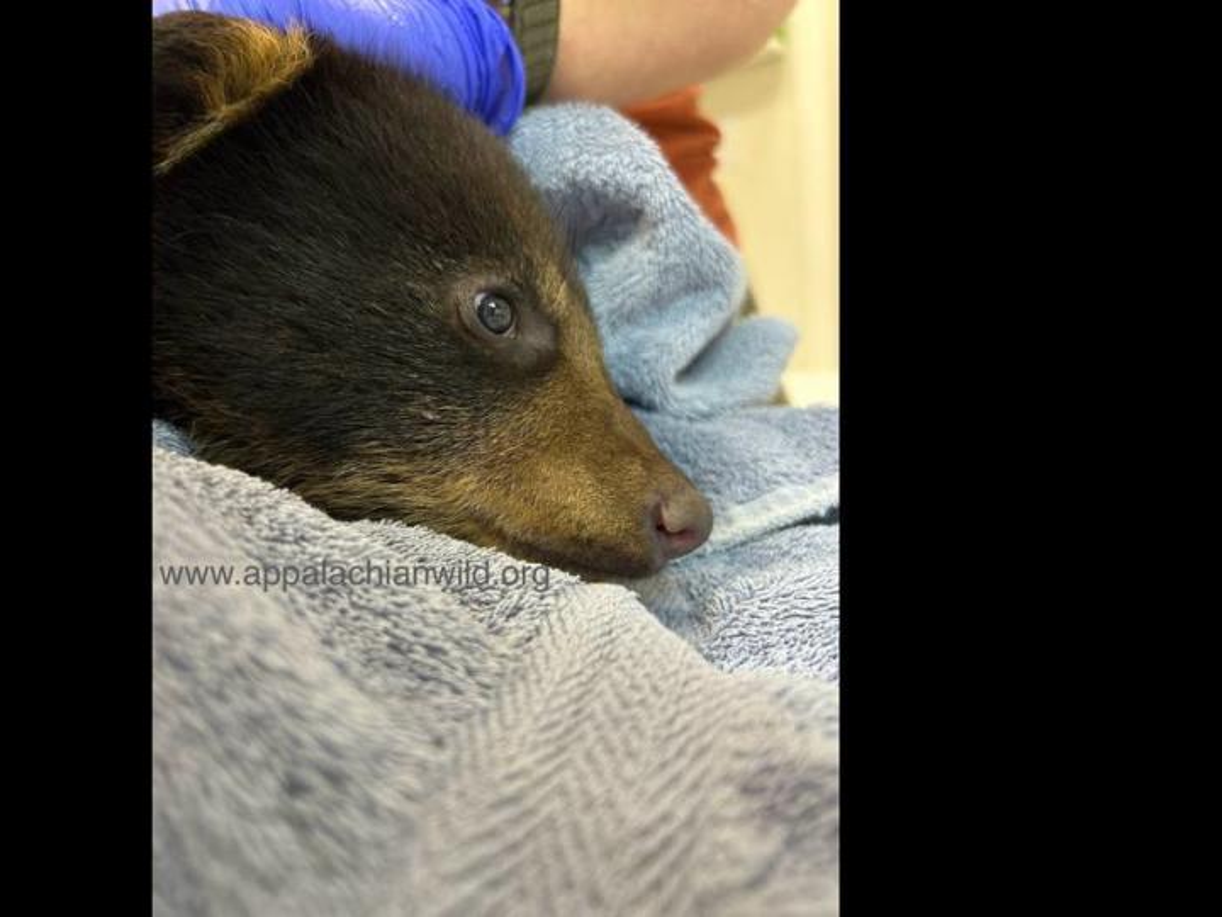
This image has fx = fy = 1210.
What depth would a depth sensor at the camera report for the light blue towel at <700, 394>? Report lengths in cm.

35

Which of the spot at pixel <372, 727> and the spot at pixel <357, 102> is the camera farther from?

spot at pixel <357, 102>

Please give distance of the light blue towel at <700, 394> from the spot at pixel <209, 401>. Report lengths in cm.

16

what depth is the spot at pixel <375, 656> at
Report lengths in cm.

18

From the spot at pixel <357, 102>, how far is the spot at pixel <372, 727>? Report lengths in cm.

14

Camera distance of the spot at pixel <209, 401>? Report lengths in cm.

23

